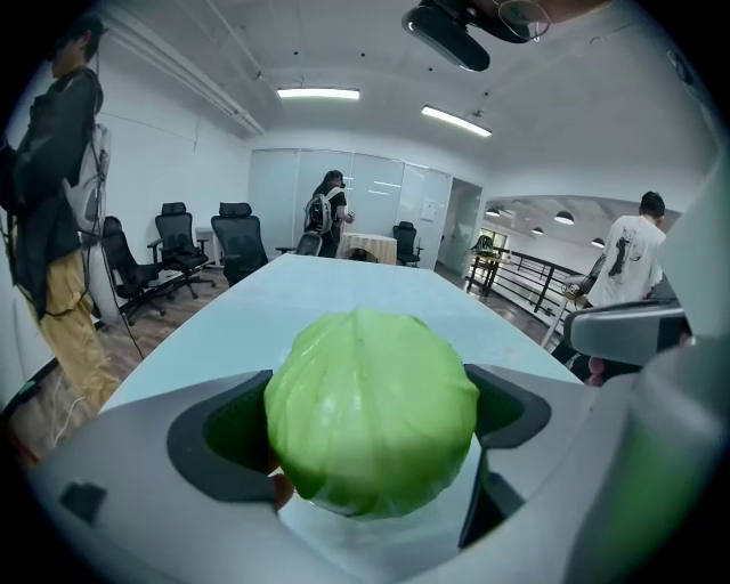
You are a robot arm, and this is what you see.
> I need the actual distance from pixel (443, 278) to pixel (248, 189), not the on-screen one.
Straight line: 3.79 m.
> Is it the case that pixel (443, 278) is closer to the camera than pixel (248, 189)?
Yes
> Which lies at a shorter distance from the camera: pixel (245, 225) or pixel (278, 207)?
Pixel (245, 225), I think.
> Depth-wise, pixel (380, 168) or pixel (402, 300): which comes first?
Pixel (402, 300) is the nearer one.
